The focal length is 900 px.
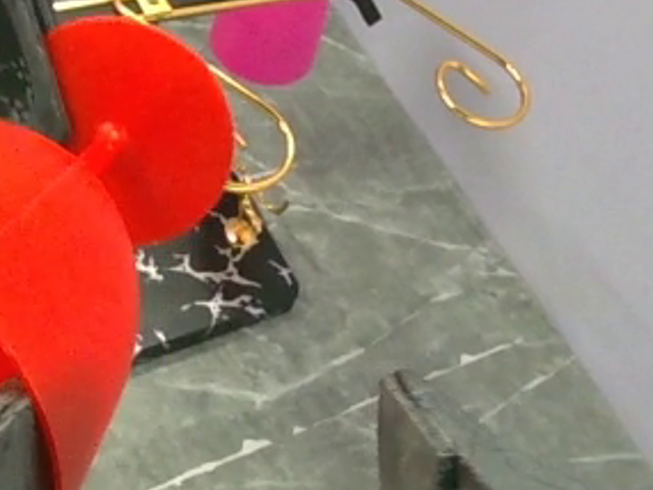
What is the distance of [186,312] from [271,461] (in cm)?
12.6

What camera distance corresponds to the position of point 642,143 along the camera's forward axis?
64.3 centimetres

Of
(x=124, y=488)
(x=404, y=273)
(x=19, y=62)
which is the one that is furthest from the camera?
(x=404, y=273)

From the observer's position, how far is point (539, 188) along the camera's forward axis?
74.4 centimetres

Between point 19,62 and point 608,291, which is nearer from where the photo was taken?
point 19,62

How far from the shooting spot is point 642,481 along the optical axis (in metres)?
0.704

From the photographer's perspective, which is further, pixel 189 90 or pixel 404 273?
pixel 404 273

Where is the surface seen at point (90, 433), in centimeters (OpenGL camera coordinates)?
(-4.0, -3.2, -14.8)

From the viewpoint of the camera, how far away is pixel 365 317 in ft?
2.386

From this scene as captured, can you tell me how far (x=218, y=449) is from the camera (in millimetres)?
634

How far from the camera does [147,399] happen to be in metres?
0.642

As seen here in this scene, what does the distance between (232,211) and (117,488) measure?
241 mm

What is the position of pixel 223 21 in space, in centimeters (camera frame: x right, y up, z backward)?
(-7.5, 16.1, -65.1)

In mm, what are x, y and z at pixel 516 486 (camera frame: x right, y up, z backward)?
(19, -25, -94)

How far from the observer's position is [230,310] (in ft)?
2.229

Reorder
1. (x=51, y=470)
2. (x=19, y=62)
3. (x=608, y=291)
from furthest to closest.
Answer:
1. (x=608, y=291)
2. (x=19, y=62)
3. (x=51, y=470)

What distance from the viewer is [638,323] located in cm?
69.3

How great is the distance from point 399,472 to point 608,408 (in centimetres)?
64.7

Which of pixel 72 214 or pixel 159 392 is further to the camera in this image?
pixel 159 392

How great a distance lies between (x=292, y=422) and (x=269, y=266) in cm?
12.5

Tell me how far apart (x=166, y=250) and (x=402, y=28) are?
316 mm

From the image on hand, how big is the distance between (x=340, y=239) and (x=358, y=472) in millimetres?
205

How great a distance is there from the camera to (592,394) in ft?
2.419
